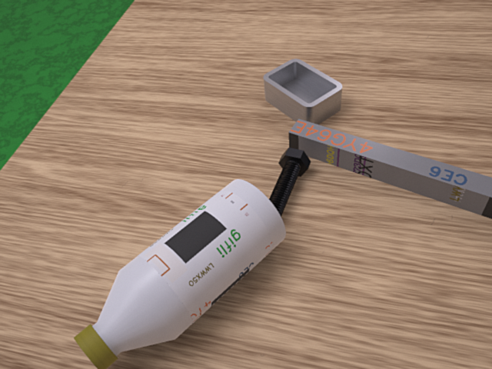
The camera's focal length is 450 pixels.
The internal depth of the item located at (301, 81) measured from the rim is 23 millimetres.
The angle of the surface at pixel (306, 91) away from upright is 89 degrees.
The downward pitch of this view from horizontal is 48 degrees.
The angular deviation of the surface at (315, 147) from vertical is 0 degrees.
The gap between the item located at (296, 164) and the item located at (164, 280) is 8 millimetres.
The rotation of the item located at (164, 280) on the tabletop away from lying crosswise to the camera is 44 degrees.
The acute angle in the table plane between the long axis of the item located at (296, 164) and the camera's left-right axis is 69 degrees.
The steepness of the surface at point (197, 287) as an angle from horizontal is 57 degrees.
